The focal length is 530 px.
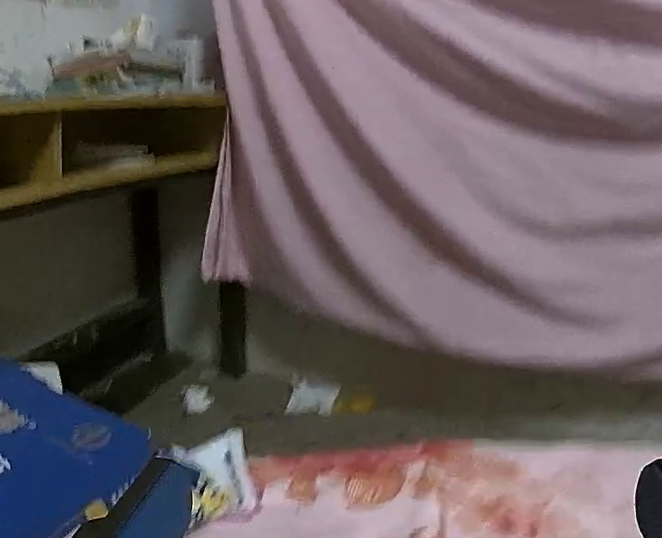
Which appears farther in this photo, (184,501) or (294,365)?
(294,365)

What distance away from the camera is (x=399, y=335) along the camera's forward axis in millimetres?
1044

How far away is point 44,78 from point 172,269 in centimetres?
61.6

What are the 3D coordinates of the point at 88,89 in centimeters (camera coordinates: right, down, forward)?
(-48.9, -35.9, 93.4)

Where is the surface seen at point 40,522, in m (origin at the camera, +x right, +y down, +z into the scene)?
(-0.093, 0.074, 0.132)

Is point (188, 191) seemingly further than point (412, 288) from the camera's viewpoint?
Yes

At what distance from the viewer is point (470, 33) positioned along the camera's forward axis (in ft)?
2.978

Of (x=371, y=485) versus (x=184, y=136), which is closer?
(x=371, y=485)

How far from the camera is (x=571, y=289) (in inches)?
36.20

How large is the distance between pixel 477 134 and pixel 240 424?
0.783 metres

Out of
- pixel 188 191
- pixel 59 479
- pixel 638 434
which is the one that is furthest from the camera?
pixel 188 191

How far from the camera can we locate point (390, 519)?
243 mm

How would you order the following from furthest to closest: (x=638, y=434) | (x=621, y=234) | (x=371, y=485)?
(x=638, y=434), (x=621, y=234), (x=371, y=485)

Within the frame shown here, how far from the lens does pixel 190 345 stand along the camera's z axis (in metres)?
1.426

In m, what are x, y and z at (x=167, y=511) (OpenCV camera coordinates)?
(-0.033, 0.046, 0.092)

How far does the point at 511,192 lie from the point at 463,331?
0.283m

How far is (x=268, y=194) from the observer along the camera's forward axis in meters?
1.075

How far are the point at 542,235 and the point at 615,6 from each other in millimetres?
472

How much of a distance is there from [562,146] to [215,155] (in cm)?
70.8

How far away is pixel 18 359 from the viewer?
103.1 cm

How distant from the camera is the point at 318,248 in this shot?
3.505 ft

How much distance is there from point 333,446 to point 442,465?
83.0cm

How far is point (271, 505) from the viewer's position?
0.851ft
